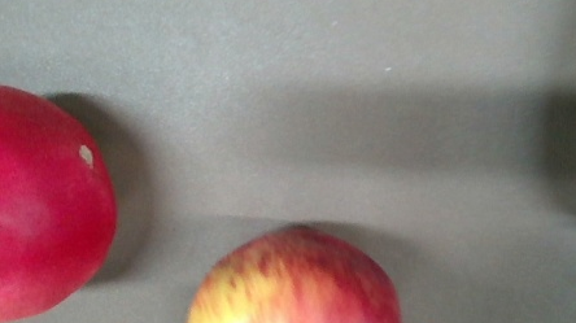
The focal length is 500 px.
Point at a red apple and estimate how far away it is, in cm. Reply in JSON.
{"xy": [17, 213], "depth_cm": 13.3}
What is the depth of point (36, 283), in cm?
14.2
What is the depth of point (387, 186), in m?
0.18
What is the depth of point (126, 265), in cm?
19.4
